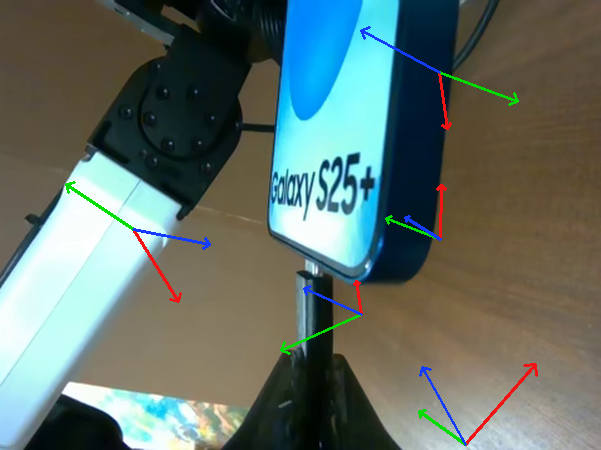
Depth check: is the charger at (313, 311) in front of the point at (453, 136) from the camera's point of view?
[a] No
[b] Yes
b
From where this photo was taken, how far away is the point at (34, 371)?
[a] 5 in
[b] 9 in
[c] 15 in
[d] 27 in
b
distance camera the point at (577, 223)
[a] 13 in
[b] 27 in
a
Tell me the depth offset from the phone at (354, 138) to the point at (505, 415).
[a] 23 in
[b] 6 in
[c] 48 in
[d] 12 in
d
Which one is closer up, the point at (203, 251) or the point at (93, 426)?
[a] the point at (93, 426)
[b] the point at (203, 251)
a
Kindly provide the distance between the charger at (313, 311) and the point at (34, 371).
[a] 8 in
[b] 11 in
a
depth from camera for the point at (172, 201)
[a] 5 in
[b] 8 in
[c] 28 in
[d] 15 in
b
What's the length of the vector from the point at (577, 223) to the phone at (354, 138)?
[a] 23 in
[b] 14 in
b
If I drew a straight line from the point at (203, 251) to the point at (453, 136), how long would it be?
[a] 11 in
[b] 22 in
b
